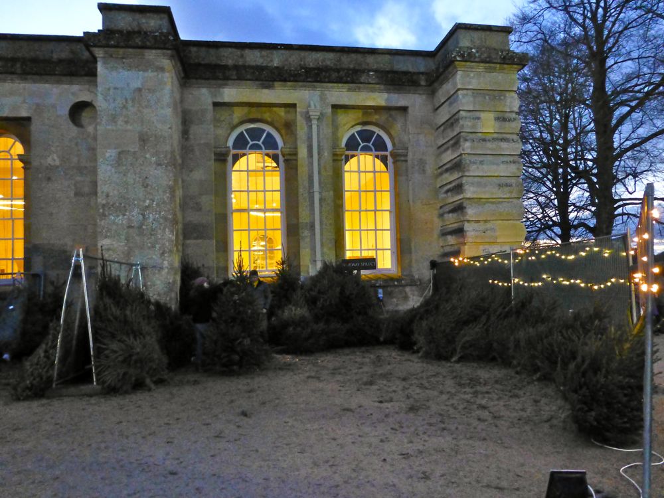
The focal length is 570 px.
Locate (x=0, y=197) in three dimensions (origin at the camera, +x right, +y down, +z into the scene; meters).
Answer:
(-7.58, -1.18, 13.12)

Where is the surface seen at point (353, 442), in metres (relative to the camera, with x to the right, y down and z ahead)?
(0.19, 1.66, 4.94)

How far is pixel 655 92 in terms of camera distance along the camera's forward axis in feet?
55.5

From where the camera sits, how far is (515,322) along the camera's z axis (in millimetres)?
8859

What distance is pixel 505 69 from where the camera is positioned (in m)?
13.1

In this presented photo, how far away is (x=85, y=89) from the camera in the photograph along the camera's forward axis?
41.3 ft

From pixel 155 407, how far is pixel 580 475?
450 centimetres

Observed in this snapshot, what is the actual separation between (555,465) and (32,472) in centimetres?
393

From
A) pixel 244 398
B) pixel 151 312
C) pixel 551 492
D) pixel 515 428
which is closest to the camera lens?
pixel 551 492

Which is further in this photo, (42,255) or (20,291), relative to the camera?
(42,255)

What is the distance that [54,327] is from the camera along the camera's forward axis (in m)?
7.20

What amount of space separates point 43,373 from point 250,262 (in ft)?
22.8

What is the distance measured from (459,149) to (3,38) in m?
10.3

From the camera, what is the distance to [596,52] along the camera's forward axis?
17.9m

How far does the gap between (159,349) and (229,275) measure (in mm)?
5198

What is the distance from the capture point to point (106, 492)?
152 inches

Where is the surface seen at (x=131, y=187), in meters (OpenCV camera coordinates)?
(-3.89, -1.19, 11.12)

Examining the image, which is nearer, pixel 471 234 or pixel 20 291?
pixel 20 291

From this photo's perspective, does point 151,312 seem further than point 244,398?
Yes

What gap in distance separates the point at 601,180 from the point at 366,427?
619 inches

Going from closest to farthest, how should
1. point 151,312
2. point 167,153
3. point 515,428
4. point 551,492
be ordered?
point 551,492 → point 515,428 → point 151,312 → point 167,153

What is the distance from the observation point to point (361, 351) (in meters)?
10.4

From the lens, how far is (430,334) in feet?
30.5
